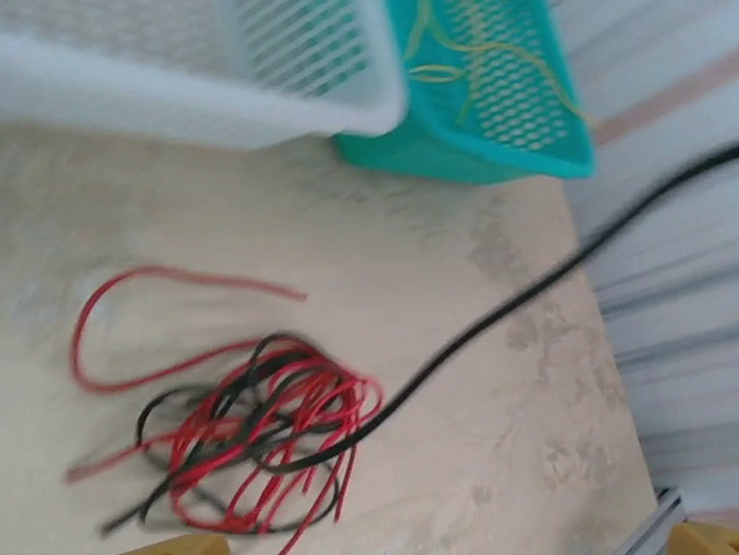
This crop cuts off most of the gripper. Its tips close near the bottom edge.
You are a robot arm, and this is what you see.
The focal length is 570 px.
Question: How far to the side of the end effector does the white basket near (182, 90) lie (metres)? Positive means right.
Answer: -0.105

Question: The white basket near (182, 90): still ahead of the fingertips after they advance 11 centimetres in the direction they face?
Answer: Yes.

